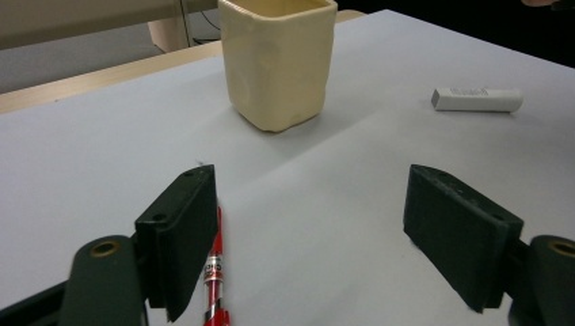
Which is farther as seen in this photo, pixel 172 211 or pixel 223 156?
pixel 223 156

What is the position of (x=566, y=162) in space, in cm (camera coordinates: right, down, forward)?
(26.7, -0.1, 28.0)

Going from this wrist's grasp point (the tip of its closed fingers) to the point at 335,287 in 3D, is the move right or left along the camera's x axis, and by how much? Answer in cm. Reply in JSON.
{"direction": "right", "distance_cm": 2.1}

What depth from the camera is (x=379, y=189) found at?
24.7cm

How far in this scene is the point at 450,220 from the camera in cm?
7.8

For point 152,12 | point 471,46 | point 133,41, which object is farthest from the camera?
point 133,41

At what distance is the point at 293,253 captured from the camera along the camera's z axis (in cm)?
20.2

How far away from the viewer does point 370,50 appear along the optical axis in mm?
455

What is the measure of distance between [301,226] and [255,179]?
59mm

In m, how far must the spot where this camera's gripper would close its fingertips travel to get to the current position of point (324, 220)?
0.116

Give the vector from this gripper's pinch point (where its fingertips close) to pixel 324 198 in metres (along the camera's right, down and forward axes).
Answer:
(0.021, 0.021, 0.124)

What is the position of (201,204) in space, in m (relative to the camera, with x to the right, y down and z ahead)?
(-0.024, 0.011, 0.081)

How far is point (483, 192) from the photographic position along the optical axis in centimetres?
24.8

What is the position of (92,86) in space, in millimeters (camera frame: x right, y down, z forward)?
(-261, -103, 391)

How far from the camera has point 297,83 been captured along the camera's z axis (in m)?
0.259

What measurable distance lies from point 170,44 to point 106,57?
0.463 m

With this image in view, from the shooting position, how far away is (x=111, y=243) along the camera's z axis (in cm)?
6.5

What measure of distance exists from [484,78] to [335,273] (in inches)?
14.49

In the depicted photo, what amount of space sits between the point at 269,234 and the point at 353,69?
0.932 feet

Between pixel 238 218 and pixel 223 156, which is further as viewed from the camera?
pixel 223 156

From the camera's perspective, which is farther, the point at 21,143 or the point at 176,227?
the point at 21,143

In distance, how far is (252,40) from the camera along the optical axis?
0.751ft

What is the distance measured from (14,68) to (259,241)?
2.311 m

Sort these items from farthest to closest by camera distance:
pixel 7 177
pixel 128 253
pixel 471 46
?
pixel 471 46 → pixel 7 177 → pixel 128 253

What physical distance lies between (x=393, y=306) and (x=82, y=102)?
1.202ft

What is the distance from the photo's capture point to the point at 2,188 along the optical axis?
23.4 cm

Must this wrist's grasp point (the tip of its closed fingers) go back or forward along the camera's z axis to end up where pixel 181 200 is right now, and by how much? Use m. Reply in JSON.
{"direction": "back", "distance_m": 0.039}
